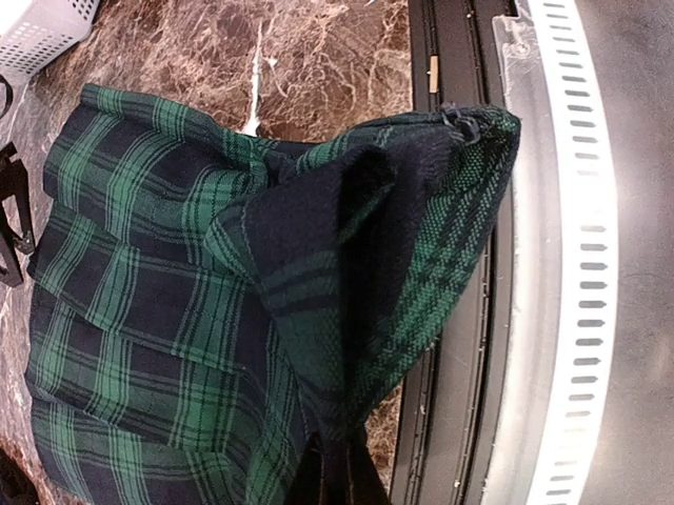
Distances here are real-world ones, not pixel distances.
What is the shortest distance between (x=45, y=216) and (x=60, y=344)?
6.86 inches

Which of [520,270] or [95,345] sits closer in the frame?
[520,270]

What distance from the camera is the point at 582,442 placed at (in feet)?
0.52

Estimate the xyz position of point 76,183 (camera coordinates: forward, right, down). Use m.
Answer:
(0.222, -0.188, -0.053)

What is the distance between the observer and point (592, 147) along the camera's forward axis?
17.1 centimetres

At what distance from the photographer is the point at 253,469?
19.7 cm

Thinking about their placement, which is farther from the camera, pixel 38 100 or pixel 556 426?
pixel 38 100

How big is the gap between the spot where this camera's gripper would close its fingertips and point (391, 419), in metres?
0.12

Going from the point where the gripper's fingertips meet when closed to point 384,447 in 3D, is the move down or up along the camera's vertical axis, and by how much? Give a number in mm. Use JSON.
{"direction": "down", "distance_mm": 63}

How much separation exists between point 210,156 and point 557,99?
0.22 meters

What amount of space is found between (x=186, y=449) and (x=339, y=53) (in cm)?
28.6

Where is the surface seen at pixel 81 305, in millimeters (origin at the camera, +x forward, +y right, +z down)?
(230, -188, 39)

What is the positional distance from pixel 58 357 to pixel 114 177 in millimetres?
155

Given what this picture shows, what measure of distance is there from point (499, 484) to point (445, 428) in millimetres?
54

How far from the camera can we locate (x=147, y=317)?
8.56 inches

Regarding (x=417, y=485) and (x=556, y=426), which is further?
(x=417, y=485)

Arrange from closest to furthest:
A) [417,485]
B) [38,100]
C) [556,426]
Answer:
[556,426] < [417,485] < [38,100]

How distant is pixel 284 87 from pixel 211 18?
0.13m

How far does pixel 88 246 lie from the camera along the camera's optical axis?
23.8cm

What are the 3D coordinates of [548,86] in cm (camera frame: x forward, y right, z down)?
(18.1, 13.9, -10.5)

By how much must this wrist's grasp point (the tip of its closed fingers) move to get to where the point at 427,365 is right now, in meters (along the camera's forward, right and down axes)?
(0.102, 0.054, 0.010)

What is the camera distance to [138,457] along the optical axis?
0.647 feet

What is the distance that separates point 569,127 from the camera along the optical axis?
0.18 metres

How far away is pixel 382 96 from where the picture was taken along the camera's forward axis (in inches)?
8.46

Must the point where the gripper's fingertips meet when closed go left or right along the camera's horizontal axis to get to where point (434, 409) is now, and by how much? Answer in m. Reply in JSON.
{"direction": "right", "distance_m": 0.059}

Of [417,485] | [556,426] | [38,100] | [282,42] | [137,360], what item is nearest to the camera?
[556,426]

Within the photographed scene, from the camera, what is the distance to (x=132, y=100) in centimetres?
21.5
